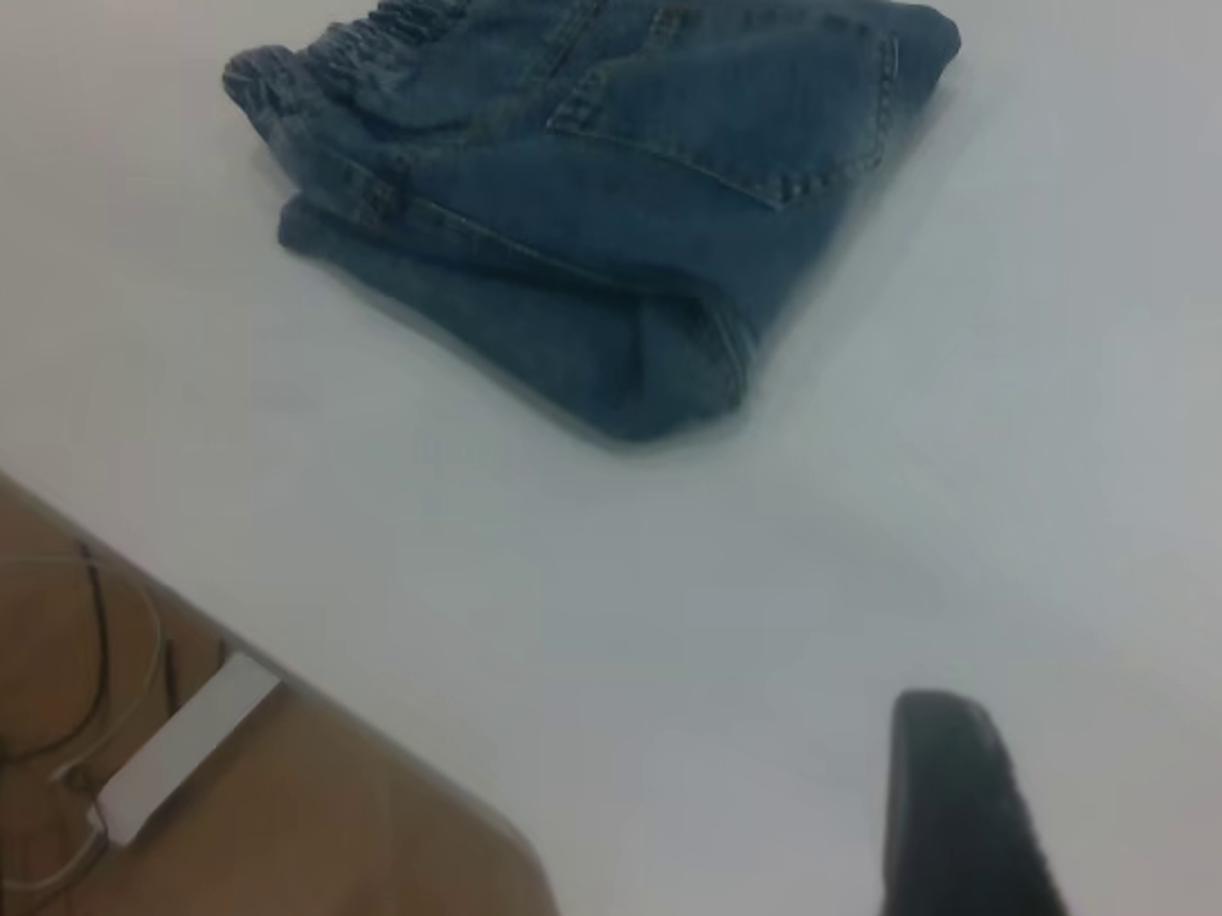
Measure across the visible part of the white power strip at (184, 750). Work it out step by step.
Physical size ≈ 6.2 cm
Edge pixels: (161, 727), (201, 767)
Size in the image = √((201 - 161)² + (767 - 727)²) = 57 px
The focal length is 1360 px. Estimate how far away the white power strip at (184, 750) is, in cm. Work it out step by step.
Distance = focal length · physical size / size in the image = 1360 · 6.2 / 57 = 147.9 cm
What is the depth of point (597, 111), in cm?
58.4
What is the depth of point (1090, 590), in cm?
48.1
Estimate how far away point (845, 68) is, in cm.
59.1
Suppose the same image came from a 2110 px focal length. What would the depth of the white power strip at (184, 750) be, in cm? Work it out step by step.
Distance = focal length · physical size / size in the image = 2110 · 6.2 / 57 = 229.5 cm
